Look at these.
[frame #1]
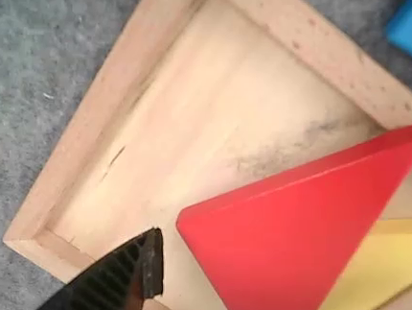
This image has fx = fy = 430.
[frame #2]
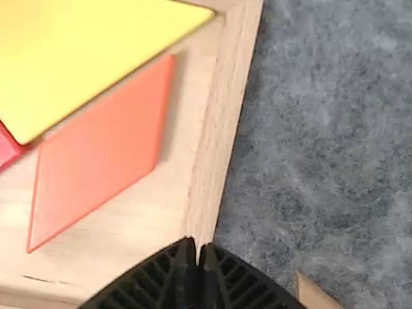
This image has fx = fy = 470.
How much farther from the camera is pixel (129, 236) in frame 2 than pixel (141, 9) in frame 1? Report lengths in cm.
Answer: 4.6
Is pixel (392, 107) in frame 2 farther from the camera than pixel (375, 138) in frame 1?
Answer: Yes.
